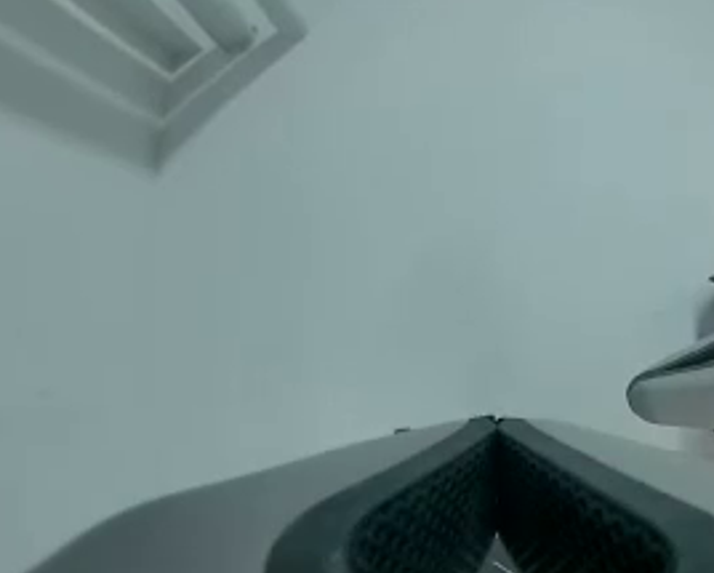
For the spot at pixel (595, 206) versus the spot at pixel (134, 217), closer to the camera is the spot at pixel (595, 206).
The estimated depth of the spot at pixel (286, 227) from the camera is 126 centimeters.
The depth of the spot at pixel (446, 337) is 111 centimeters.
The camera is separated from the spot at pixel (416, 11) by 116 centimeters.
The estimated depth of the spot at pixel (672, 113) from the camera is 91 centimeters.
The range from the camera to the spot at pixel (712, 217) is 87 centimeters.
